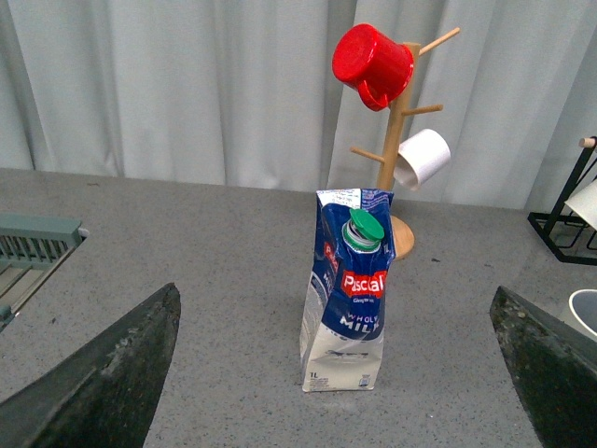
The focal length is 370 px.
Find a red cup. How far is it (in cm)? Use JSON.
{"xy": [376, 65], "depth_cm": 40.6}
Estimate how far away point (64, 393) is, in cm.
6.2
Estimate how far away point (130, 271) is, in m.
0.51
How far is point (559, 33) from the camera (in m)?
0.55
